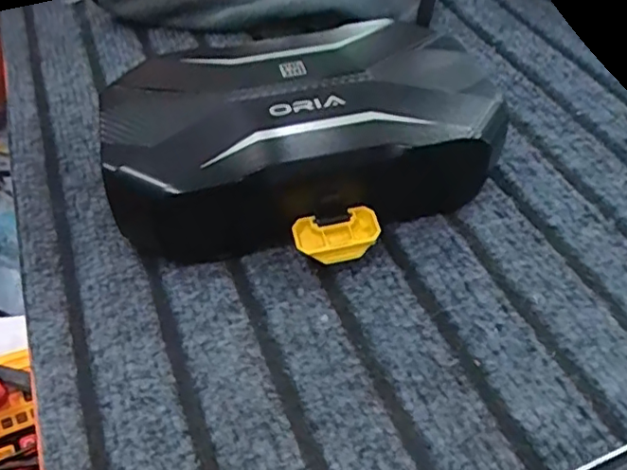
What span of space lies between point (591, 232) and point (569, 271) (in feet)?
0.09

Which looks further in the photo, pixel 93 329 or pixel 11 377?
pixel 11 377

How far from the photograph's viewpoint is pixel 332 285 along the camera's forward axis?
262mm

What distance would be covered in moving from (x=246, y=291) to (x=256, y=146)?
6.3cm

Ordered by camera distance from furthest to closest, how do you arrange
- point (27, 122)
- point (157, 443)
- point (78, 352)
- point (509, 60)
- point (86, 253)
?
point (509, 60) > point (27, 122) > point (86, 253) > point (78, 352) > point (157, 443)

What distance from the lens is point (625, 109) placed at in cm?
34.1

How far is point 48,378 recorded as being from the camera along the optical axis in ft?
0.77

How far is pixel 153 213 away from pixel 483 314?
145mm

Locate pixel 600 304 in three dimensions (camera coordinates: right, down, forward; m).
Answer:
(0.121, 0.029, 0.253)

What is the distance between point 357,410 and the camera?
0.735ft

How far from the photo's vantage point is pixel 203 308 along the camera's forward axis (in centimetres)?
25.6

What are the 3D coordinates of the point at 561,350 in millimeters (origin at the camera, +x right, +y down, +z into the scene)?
(99, 46, 240)

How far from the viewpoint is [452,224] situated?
286 millimetres

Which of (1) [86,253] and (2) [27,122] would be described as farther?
(2) [27,122]

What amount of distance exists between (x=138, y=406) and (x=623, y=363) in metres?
0.19

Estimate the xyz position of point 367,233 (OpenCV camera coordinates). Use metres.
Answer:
(0.024, -0.001, 0.263)

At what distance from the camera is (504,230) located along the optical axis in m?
0.28

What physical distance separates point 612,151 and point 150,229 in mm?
241

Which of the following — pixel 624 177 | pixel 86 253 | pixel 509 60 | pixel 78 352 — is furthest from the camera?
pixel 509 60

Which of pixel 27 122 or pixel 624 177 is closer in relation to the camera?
pixel 624 177

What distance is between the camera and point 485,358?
0.24 m

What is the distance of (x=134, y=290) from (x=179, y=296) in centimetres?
2.0

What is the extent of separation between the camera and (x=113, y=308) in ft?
0.84
